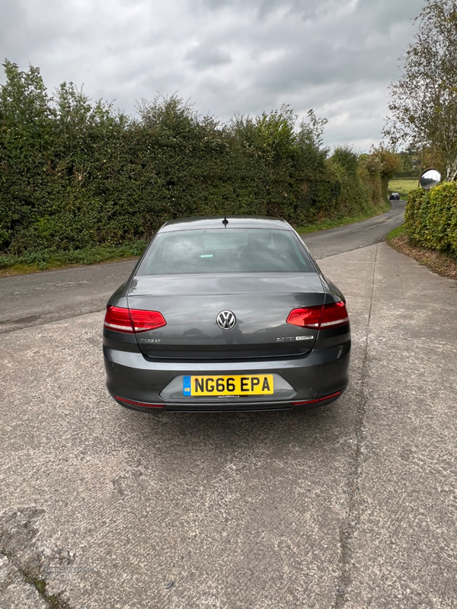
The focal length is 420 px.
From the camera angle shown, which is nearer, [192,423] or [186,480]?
[186,480]

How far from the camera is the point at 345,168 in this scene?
30844 millimetres

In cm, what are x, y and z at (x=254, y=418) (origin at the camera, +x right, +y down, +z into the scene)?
(20, 88, 324)

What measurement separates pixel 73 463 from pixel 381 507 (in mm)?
1834

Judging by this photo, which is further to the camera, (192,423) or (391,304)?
(391,304)

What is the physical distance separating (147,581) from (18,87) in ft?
37.4

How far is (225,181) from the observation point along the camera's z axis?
52.3 feet

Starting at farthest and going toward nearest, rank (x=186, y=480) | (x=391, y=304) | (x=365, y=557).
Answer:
1. (x=391, y=304)
2. (x=186, y=480)
3. (x=365, y=557)

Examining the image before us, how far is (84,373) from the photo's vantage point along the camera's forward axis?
407 centimetres

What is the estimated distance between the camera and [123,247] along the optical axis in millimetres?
12156

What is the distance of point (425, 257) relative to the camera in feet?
39.0

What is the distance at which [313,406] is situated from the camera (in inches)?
104

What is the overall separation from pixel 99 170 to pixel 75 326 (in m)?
7.10

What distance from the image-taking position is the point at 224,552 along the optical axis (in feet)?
6.41

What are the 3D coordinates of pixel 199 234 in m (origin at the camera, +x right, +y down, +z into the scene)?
(-0.24, -0.56, 3.41)

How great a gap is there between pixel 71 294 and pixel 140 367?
561 cm

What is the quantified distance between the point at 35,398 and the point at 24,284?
5807 mm

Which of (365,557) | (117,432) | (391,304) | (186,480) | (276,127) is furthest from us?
(276,127)

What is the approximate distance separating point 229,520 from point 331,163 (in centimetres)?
2884

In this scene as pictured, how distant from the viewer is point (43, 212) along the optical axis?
33.8 ft

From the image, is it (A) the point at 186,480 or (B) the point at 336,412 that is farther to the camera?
(B) the point at 336,412

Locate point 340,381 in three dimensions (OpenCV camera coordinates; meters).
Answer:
(0.72, 0.50, 2.73)

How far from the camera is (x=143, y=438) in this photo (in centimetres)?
296
